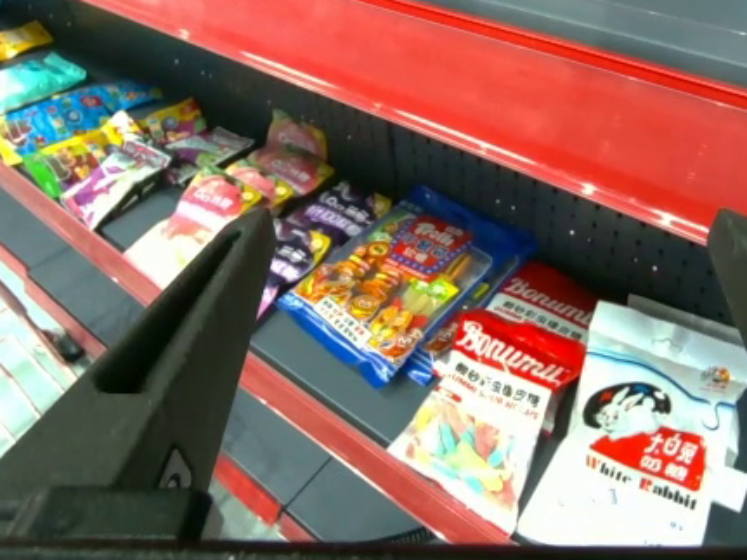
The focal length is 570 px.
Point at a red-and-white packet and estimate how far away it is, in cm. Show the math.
Location: (500, 370)
Endpoints: (449, 494), (519, 324)
Apparent size = √((519 − 449)² + (494 − 324)²) = 184 px
True size ≈ 16.5 cm
Depth = focal length × true size ÷ apparent size = 570 × 16.5 ÷ 184 = 51.1 cm
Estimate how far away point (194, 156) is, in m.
0.83
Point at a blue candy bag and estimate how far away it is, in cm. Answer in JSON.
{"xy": [394, 274], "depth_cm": 62.7}
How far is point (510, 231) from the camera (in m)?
0.69
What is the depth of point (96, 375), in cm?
7.9
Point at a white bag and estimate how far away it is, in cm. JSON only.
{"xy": [656, 439], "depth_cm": 47.4}
